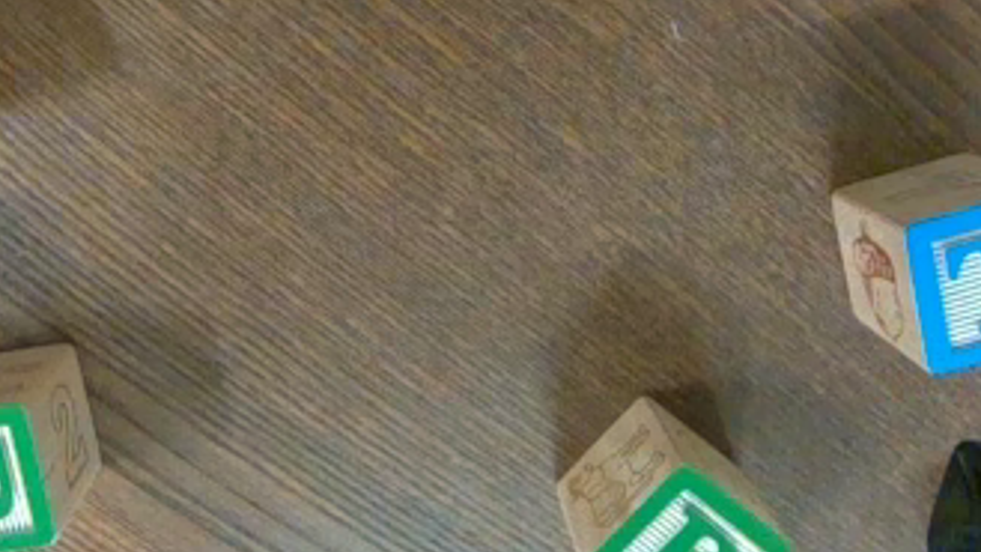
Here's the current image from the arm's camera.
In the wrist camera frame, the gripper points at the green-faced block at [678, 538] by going down.
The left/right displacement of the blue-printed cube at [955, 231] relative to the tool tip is 10.2 centimeters to the right.
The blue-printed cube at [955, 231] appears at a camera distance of 17.4 centimeters.
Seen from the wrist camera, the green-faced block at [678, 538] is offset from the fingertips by 5.5 centimeters to the right.
